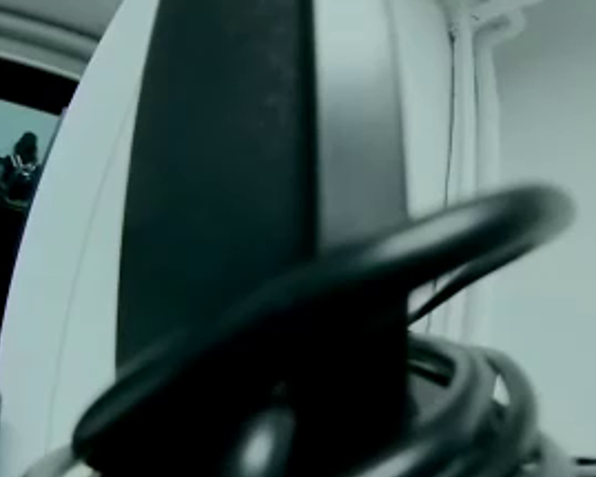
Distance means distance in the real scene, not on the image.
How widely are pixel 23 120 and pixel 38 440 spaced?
0.667 m

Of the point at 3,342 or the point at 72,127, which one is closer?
the point at 3,342

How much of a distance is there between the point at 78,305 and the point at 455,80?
1.530m

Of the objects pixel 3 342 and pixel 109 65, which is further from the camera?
pixel 109 65

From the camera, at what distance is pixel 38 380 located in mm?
399

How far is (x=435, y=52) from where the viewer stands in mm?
1325

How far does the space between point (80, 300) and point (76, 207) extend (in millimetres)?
155

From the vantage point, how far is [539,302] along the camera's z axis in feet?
3.537

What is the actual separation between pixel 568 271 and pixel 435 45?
1.019 meters

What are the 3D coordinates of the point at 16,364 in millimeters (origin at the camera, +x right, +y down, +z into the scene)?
(-433, 175, 383)

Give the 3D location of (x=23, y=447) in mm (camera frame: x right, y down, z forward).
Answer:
(-437, 311, 356)

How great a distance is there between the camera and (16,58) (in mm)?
610

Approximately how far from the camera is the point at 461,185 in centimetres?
114.8

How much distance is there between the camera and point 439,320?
39.61 inches

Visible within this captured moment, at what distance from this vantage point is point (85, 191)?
499 millimetres

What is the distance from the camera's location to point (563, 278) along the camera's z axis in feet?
3.423

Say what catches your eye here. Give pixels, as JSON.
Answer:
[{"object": "keyboard", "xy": [264, 80]}]
